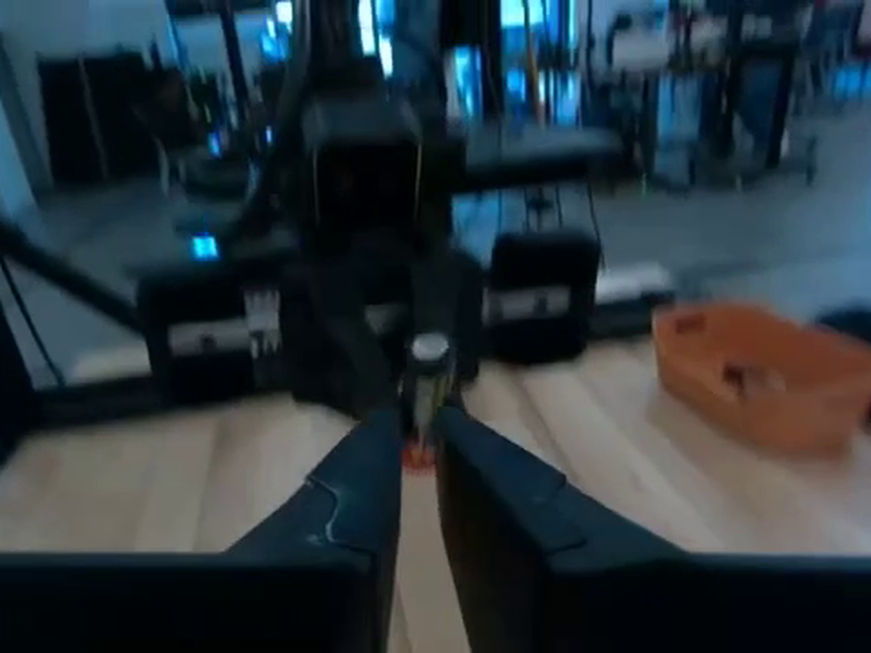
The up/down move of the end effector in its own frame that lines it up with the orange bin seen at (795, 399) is 13.1 centimetres down.
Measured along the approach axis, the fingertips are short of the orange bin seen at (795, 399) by 26.6 centimetres.
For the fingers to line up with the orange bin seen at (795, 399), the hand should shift 29.3 centimetres to the right.
